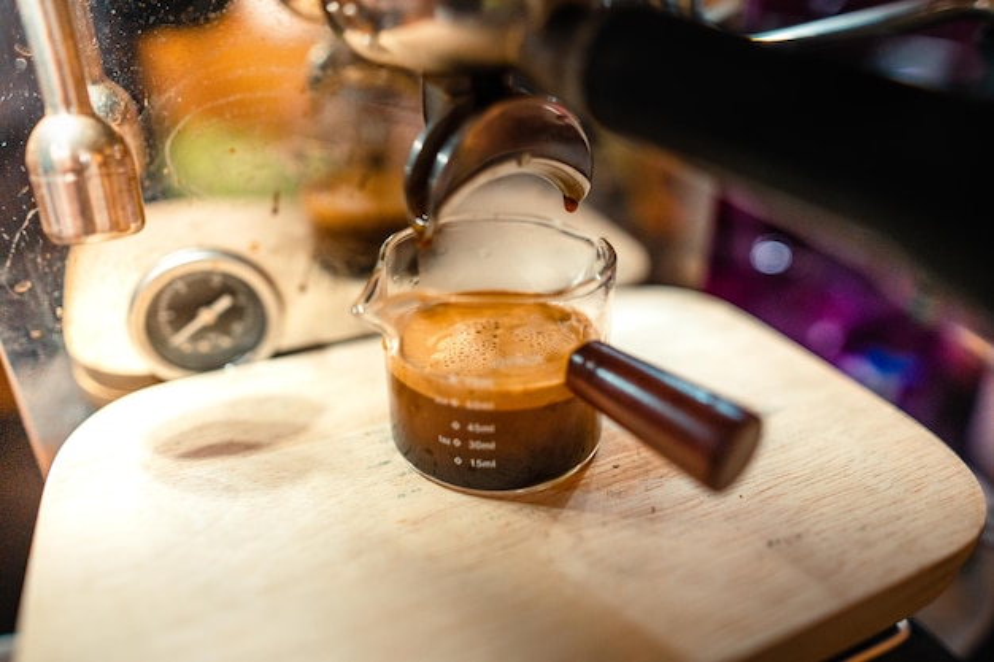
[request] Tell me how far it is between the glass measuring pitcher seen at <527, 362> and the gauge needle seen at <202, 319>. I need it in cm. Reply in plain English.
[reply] Close to 13.2 cm.
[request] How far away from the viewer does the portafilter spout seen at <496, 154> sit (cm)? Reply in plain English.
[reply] The camera is 35.2 cm from the portafilter spout seen at <496, 154>.
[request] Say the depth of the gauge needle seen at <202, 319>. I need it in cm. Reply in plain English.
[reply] Maybe 45.0 cm.
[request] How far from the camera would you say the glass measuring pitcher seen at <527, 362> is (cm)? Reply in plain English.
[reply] That's 38.5 cm.
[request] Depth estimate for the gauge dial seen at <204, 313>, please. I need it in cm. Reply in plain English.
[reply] Estimated at 45.0 cm.
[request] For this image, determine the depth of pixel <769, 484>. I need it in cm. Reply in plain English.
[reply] It's 39.1 cm away.
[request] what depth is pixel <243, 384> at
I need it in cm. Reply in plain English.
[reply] I'd estimate 44.7 cm.
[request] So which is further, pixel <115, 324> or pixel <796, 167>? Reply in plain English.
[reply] Pixel <115, 324> sits farther back.
